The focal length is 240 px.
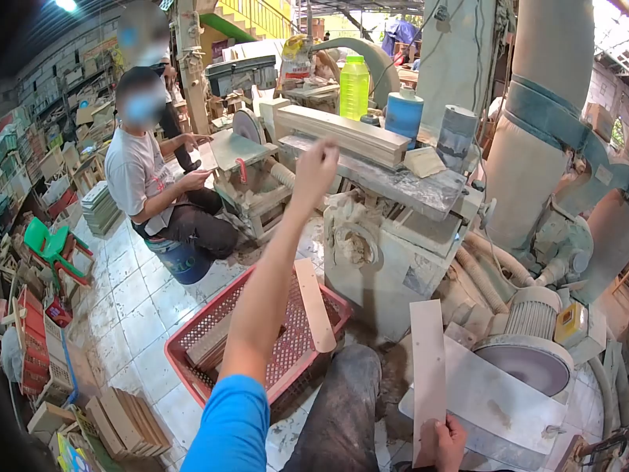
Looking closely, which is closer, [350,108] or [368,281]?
[350,108]

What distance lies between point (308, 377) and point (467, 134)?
0.945 m

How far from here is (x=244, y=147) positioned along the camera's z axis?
107.1cm

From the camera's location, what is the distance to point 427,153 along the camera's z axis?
51.6cm

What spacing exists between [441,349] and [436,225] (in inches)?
13.86

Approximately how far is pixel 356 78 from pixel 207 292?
1.229 meters

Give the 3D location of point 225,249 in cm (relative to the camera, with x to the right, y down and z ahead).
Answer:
(-40.2, 6.1, 103.7)

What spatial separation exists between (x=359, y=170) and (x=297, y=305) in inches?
31.56

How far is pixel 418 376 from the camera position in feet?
1.246

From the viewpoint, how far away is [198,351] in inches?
31.40

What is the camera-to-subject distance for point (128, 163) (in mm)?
644

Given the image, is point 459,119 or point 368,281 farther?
point 368,281

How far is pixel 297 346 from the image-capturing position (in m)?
1.023

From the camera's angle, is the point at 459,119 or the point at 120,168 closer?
the point at 459,119

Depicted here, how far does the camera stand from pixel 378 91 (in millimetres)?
1199

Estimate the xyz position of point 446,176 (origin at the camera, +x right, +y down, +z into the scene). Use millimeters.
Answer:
(308, -142, 497)

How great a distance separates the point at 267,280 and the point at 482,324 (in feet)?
2.338

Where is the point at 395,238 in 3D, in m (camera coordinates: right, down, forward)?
(0.219, 0.006, 0.629)

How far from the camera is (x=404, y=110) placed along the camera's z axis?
53.0cm

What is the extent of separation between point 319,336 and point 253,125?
961mm

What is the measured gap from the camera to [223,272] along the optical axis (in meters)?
1.307
